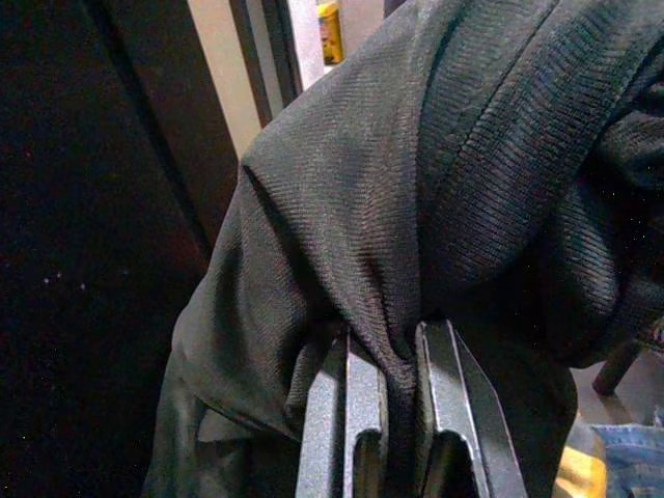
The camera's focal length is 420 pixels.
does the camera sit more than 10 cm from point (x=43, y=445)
yep
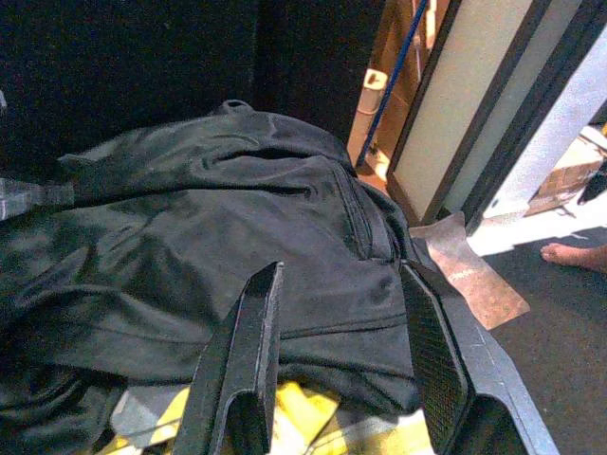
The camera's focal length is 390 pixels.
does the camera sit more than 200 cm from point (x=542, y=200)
nope
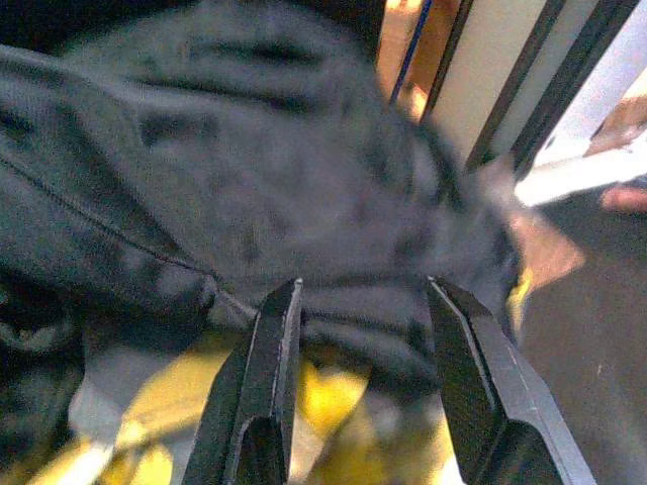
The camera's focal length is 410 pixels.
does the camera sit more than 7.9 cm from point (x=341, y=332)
yep
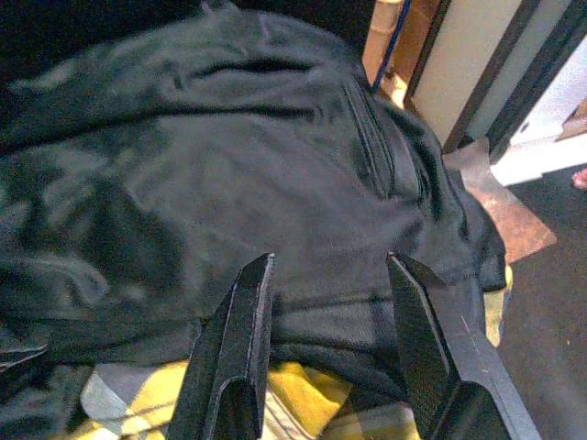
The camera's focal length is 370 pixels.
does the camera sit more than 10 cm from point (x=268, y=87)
yep
